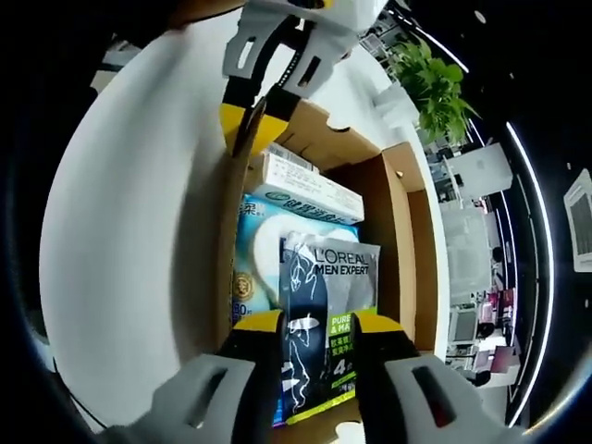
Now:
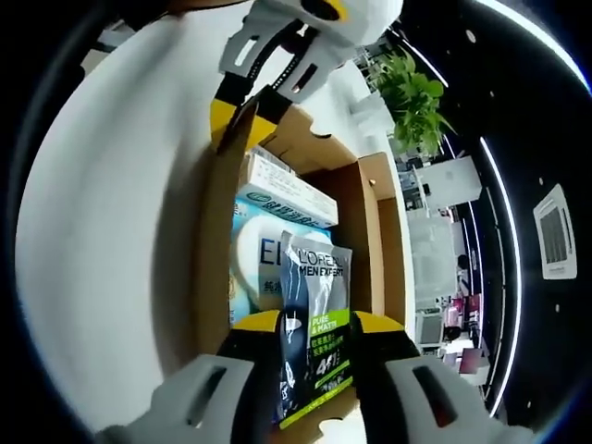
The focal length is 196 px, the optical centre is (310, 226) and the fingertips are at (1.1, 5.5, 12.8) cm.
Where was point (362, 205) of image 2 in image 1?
[388, 199]
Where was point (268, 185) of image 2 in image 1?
[285, 183]
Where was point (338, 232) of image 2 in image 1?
[365, 228]
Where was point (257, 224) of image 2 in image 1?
[276, 223]
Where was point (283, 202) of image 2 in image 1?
[303, 199]
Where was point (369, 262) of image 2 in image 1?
[397, 258]
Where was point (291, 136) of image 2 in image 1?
[309, 132]
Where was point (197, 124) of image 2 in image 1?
[212, 129]
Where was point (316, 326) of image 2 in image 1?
[336, 326]
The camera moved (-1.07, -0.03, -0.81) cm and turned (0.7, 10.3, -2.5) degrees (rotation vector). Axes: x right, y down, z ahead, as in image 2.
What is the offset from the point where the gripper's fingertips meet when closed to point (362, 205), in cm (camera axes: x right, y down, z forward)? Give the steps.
Match in image 1: (388, 199)
Lens distortion: too large to triangulate
Depth by eye ≈ 22.5 cm
Right of the camera = (x - centre x) * depth / focal length = (362 - 310) * 22.5 / 196 = 6.0 cm
Down from the camera = (y - centre y) * depth / focal length = (205 - 226) * 22.5 / 196 = -2.4 cm
From the fingertips = (right, down, depth) - fingertips = (6.0, -2.4, 22.5) - (1.1, 5.5, 12.8) = (4.9, -7.9, 9.7) cm
Between the fingers? no
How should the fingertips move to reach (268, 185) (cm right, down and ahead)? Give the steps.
Match in image 1: (285, 183)
Lens distortion: small
With the camera's turn undone = (285, 183) rotated by (-0.7, -10.3, 2.5) degrees = (250, 182)
Disparity in x = 250 - 268 = -18 px
Pixels from centre = 250 - 310 = -60 px
Depth = (focal length * move right - pixels from centre * move ahead) / disparity = (196 * (-1.07) - (-60) * (-0.81)) / (-18) = (-209.72 - 48.6) / (-18) = -258.32 / (-18) = 14.4 cm
Right of the camera = (x - centre x) * depth / focal length = (268 - 310) * 14.4 / 196 = -3.1 cm
Down from the camera = (y - centre y) * depth / focal length = (185 - 226) * 14.4 / 196 = -3.0 cm
From the fingertips = (right, down, depth) - fingertips = (-3.1, -3.0, 14.4) - (1.1, 5.5, 12.8) = (-4.2, -8.5, 1.6) cm
Between the fingers? no
